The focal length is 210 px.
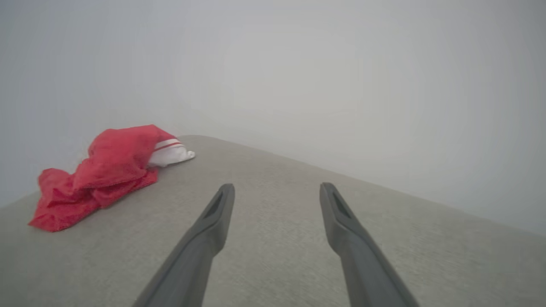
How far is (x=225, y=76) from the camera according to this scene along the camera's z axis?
643mm

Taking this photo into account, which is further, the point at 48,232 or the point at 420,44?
the point at 420,44

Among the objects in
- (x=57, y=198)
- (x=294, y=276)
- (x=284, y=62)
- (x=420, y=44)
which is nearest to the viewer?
(x=294, y=276)

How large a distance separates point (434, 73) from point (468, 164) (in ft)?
0.647

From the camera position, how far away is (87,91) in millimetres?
736

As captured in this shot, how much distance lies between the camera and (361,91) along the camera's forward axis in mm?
466

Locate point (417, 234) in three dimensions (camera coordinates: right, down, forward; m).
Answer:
(0.185, 0.105, 0.262)

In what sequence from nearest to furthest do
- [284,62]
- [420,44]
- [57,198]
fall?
[57,198]
[420,44]
[284,62]

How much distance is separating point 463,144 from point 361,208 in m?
0.287

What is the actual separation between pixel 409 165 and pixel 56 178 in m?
0.663

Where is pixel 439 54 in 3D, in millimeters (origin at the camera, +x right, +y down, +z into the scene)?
(307, -179, 372)

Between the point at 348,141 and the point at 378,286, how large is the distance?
0.499m

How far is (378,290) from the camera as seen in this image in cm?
5.6

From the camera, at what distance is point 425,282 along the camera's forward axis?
0.671 ft

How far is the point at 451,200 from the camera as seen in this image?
1.489ft

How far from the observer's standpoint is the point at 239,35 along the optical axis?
0.565 m

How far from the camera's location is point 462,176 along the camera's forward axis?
427mm

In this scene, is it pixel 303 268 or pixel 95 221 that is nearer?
pixel 303 268

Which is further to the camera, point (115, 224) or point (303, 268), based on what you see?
point (115, 224)

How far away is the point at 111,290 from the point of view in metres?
0.209

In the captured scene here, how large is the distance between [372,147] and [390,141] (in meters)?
0.041

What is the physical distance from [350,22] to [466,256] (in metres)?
0.437

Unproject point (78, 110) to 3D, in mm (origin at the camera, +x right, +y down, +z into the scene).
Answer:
(-690, -149, 727)
